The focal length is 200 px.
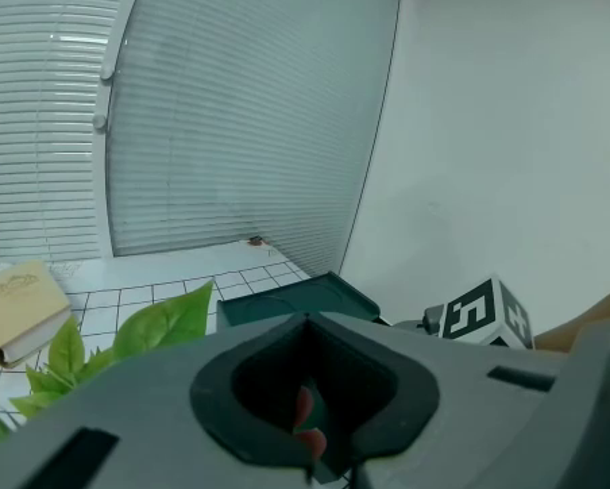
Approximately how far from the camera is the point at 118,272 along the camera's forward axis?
36.5 cm

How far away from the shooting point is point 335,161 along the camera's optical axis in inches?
31.17

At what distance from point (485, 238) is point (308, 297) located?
769mm

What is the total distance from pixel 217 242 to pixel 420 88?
108.3 cm

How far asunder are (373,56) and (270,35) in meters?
0.553

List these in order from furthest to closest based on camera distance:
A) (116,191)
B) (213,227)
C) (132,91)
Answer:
(213,227), (116,191), (132,91)

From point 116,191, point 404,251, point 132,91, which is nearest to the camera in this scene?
point 132,91

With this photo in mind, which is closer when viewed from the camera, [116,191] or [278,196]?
[116,191]

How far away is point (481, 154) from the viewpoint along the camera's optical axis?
611mm

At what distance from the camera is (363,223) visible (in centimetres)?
103.4

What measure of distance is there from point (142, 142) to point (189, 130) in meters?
0.119

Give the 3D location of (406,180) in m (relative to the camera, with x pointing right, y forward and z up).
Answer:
(0.470, 0.845, 0.284)

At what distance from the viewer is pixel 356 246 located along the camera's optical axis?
108.0 centimetres

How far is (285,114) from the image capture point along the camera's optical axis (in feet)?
1.833

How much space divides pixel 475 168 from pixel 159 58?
3.552 feet

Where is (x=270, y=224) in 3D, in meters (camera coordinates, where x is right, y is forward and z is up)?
(-0.122, 0.712, 0.068)

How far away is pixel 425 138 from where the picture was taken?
0.749 metres

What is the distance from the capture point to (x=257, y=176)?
59.7 centimetres

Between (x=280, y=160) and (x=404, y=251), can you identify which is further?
(x=404, y=251)

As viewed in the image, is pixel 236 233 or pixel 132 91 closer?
pixel 132 91

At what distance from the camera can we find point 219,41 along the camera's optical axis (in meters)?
0.337

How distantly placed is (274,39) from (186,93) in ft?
1.025

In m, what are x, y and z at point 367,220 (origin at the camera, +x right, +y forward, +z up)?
(0.323, 1.015, 0.117)
